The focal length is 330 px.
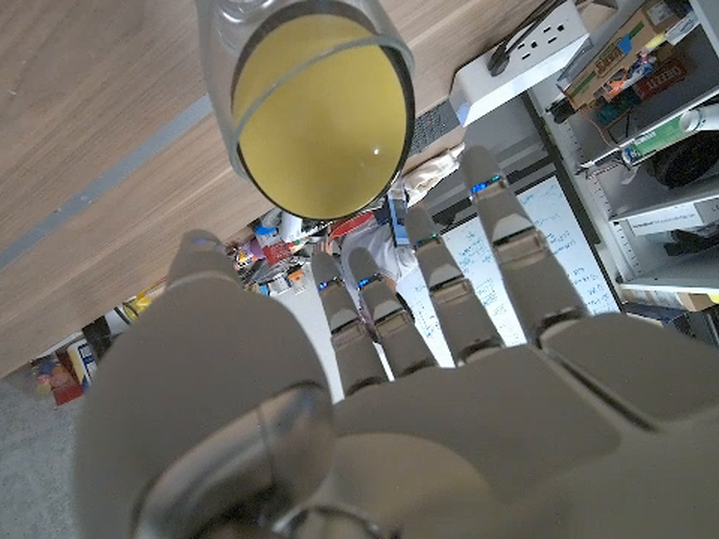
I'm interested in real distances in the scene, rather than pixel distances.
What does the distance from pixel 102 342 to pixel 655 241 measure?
2.44 m

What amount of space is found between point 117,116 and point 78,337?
3.241ft

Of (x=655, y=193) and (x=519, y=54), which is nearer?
(x=519, y=54)

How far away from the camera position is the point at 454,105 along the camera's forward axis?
48.4cm

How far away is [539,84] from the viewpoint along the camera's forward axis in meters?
1.83

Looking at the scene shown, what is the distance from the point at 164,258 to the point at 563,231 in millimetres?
1968

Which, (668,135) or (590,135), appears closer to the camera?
(668,135)

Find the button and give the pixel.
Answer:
(313,128)

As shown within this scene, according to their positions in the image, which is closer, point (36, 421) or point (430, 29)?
point (430, 29)

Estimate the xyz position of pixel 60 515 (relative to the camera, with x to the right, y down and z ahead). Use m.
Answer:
(-0.880, 0.667, 0.880)

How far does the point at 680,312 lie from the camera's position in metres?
1.72

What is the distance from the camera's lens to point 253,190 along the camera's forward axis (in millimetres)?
446

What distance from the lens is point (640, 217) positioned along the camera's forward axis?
178.5cm

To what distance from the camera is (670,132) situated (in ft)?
4.45

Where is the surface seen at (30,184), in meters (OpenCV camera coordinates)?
(-0.254, -0.060, 0.240)

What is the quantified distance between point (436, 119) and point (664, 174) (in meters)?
1.56

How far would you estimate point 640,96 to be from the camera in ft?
5.58

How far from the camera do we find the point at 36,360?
0.89m
